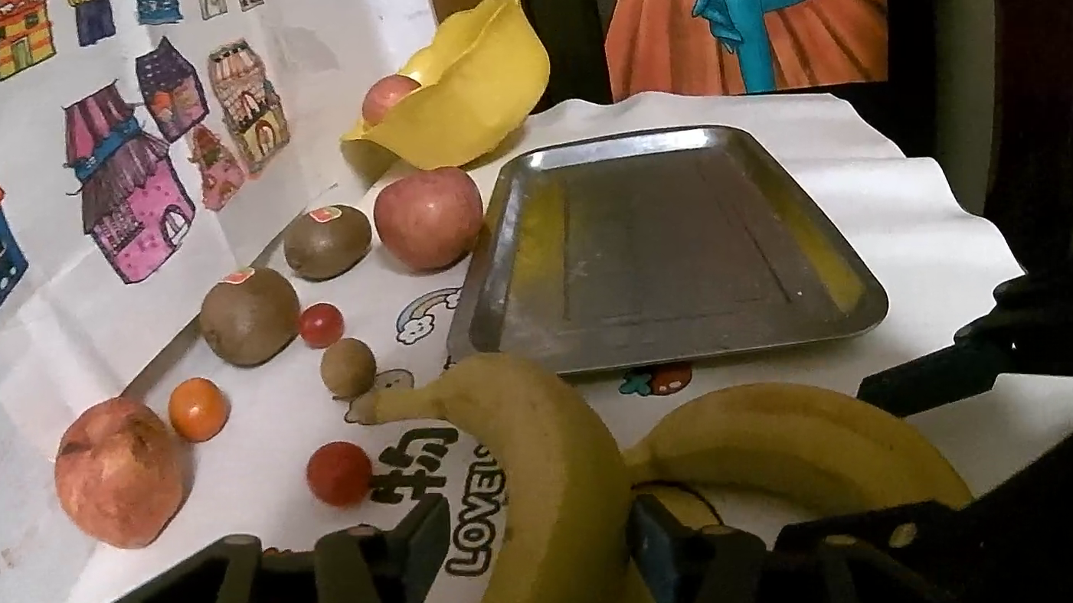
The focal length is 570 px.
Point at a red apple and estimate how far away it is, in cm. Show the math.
Location: (427, 216)
Edges: (381, 241), (480, 198)
Span in pixels = √((480 − 381)² + (241 − 198)²) = 108 px
Real span ≈ 6.4 cm
Distance = focal length × real span / span in pixels = 570 × 6.4 / 108 = 33.8 cm
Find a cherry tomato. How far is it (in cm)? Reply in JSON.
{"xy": [338, 467], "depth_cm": 20.1}
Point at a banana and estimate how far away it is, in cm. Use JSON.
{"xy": [560, 565], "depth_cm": 12.7}
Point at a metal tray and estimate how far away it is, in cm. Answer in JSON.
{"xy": [675, 243], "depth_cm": 31.6}
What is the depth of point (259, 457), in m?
0.241
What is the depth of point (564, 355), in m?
0.237
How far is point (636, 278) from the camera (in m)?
0.295
